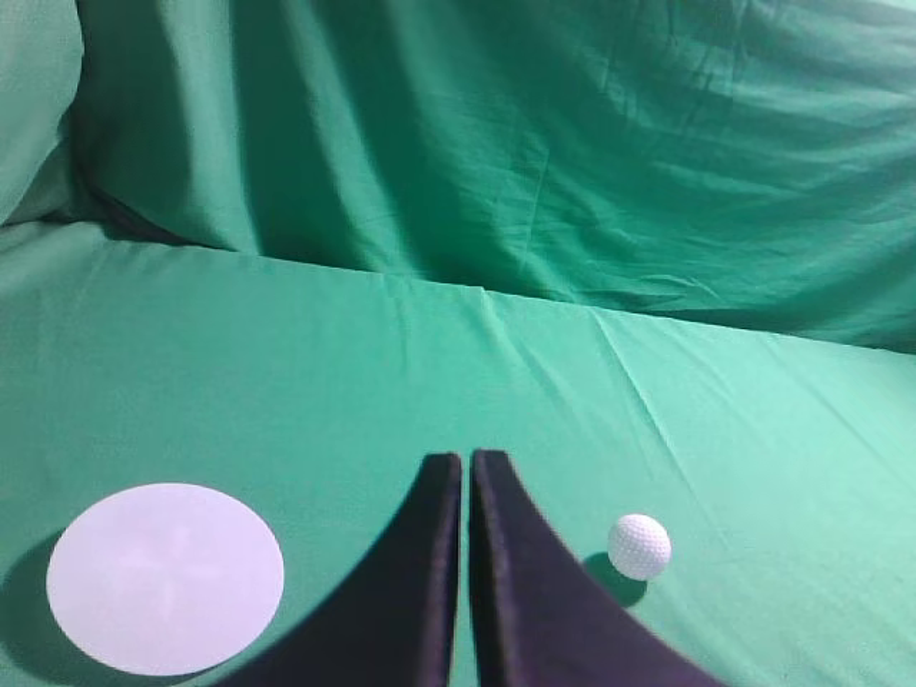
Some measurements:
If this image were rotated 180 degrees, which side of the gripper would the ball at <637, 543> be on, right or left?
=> left
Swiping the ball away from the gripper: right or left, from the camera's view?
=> right
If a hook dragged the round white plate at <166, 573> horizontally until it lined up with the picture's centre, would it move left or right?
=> right
